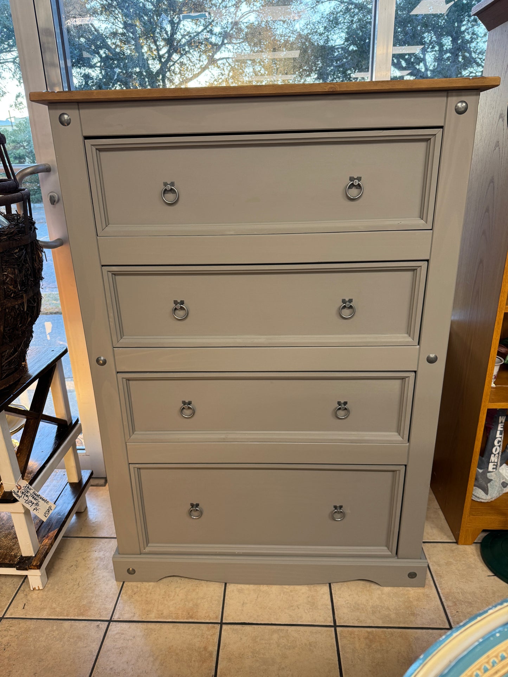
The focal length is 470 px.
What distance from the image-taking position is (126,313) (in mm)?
1154

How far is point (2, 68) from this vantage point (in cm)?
146

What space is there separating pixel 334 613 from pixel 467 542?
526 mm

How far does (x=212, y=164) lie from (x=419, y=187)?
1.50 ft

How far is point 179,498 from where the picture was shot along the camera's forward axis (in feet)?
4.36

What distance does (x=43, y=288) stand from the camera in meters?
1.70

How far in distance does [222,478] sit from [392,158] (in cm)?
92

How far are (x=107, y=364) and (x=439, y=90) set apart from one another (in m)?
0.97

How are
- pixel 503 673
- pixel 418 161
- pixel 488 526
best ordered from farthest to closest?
pixel 488 526, pixel 418 161, pixel 503 673

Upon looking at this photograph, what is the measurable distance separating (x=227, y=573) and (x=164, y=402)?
58cm

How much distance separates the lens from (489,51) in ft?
4.36

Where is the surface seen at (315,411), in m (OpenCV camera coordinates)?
(0.16, 0.19, 1.23)

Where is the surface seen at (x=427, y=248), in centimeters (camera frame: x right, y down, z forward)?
(39, -20, 106)

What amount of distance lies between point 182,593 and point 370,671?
1.81 ft

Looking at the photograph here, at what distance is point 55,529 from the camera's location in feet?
4.82

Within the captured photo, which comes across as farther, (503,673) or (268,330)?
(268,330)

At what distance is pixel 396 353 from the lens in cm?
115

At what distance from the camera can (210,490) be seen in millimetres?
1319

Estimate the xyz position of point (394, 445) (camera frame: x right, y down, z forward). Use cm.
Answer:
(37, 28, 123)

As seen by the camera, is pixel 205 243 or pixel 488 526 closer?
pixel 205 243

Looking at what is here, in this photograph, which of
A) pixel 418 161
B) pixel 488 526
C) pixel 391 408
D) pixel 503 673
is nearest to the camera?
pixel 503 673

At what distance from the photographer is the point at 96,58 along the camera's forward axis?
146 cm

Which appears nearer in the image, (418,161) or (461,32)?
(418,161)
